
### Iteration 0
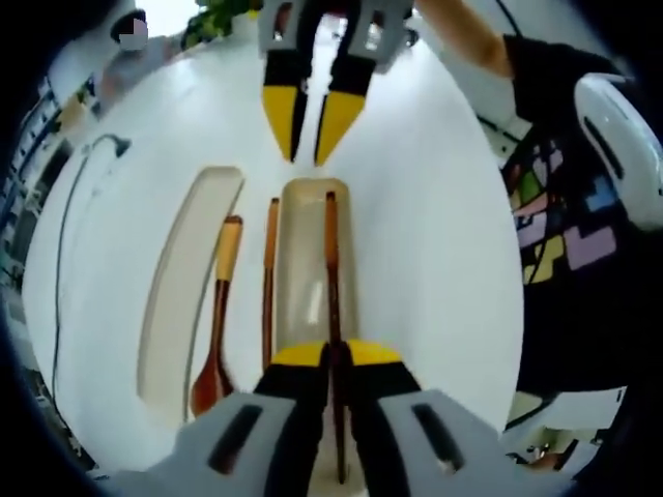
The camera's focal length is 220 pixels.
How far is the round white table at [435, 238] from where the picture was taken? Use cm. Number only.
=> 17.2
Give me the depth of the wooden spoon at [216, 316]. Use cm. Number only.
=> 13.1

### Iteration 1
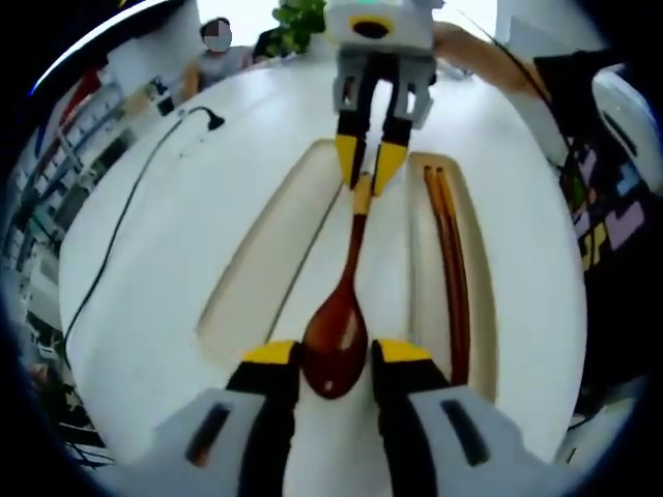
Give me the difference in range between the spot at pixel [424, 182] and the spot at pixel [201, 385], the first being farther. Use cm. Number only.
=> 8.2
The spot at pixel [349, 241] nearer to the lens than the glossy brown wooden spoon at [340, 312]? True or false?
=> False

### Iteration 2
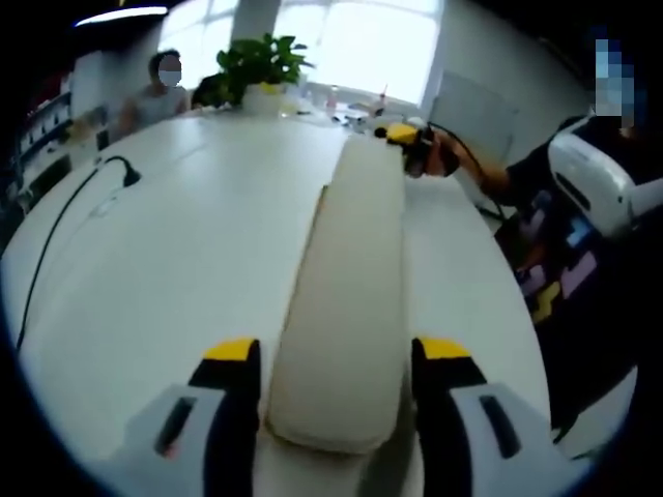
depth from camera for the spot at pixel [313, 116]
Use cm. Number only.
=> 77.1
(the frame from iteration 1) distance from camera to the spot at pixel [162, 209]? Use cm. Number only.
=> 21.1
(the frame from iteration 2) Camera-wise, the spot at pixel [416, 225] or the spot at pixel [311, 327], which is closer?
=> spot at pixel [311, 327]
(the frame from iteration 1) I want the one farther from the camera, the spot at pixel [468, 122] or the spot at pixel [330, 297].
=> spot at pixel [468, 122]
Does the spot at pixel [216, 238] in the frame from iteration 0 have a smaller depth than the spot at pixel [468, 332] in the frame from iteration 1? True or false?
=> False
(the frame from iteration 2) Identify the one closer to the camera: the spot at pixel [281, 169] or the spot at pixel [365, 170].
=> spot at pixel [365, 170]
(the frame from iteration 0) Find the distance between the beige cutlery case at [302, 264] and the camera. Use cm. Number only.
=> 15.4
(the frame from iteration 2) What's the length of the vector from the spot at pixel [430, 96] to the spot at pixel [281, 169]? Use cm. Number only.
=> 226.1
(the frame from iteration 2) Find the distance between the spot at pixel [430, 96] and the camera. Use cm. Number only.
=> 170.6
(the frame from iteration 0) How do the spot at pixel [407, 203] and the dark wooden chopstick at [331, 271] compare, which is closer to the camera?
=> dark wooden chopstick at [331, 271]
